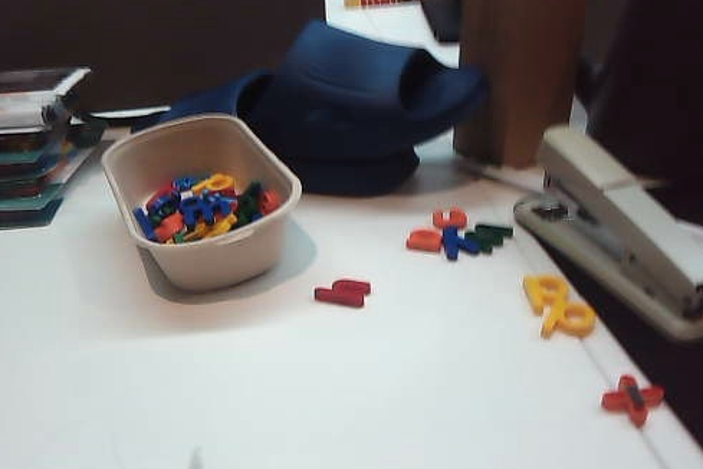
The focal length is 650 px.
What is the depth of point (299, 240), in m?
0.472
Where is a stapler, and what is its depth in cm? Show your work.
Pixel: (594, 212)
Edges: (597, 279), (656, 203)
Span in the image = √((656 − 597)² + (279 − 203)²) = 96 px
Actual span ≈ 5.3 cm
Depth = focal length × actual span / span in the image = 650 × 5.3 / 96 = 35.9 cm
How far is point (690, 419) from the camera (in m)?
0.296
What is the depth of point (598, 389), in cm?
32.1
